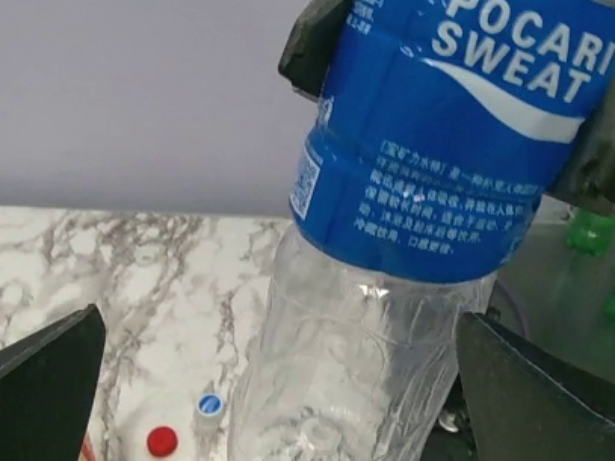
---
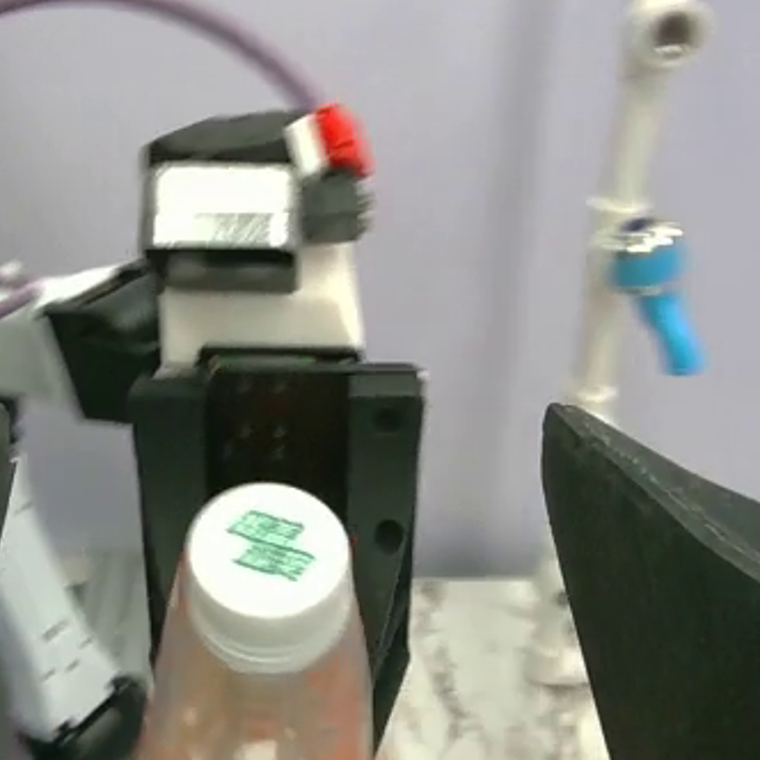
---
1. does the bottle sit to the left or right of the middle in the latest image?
Left
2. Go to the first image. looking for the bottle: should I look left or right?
Right
